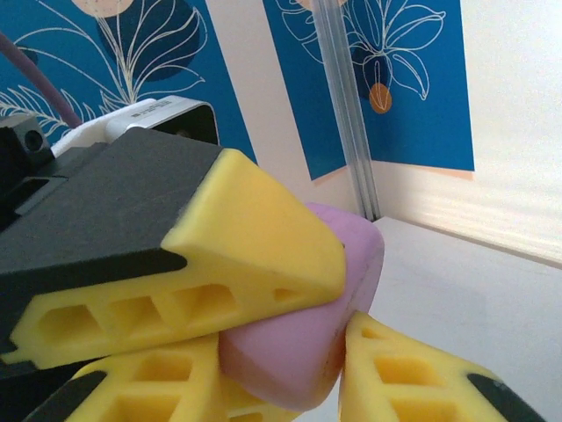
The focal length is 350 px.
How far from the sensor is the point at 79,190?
6.8 centimetres

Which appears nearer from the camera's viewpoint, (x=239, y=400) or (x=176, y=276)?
(x=176, y=276)

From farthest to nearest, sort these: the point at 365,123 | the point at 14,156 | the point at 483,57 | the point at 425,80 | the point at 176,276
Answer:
the point at 365,123 → the point at 425,80 → the point at 483,57 → the point at 14,156 → the point at 176,276

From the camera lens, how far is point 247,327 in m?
0.07

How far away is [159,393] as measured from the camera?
0.189 ft

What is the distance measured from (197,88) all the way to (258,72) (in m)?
0.12

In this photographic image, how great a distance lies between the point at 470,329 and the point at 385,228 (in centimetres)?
33.0

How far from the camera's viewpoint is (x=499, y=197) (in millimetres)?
541

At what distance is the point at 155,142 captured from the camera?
8.1cm

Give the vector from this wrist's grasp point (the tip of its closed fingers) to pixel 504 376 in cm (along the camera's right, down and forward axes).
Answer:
(23.7, 14.2, 26.8)

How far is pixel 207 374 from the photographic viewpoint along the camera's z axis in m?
0.06

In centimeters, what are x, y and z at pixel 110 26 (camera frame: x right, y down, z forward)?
(-26.4, -28.7, 53.3)

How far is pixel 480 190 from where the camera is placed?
565 millimetres

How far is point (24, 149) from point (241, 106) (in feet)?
1.95

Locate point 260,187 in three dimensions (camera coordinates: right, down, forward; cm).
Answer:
(-0.4, -0.5, 7.3)

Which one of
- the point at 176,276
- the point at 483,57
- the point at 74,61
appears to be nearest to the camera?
the point at 176,276

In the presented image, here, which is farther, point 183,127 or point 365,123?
point 365,123

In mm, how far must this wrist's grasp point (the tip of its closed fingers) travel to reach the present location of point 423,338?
413

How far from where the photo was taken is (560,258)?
1.618 ft

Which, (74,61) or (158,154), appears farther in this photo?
(74,61)

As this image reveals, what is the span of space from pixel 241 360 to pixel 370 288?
4.0 centimetres

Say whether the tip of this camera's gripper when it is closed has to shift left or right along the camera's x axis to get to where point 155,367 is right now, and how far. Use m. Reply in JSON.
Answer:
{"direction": "left", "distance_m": 0.027}

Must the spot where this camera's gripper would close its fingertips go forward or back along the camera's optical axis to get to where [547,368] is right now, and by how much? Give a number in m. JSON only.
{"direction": "forward", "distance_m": 0.263}

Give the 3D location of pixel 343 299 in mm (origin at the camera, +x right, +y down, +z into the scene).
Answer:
(14, 20, 76)

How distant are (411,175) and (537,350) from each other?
38.3 centimetres

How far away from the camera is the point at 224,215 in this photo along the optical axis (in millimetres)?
62

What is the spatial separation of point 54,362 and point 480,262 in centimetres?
60.3
